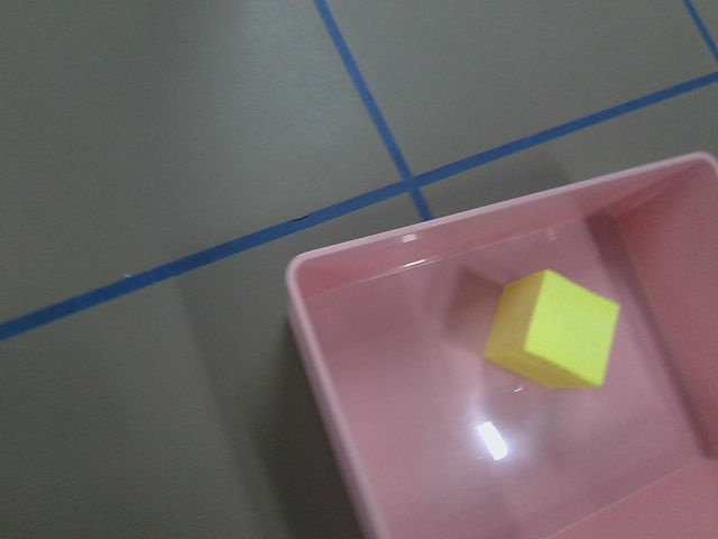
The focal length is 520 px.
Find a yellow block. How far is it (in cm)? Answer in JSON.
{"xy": [552, 330], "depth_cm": 35.8}
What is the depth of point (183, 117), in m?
0.387
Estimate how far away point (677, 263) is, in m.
0.410
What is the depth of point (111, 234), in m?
0.357
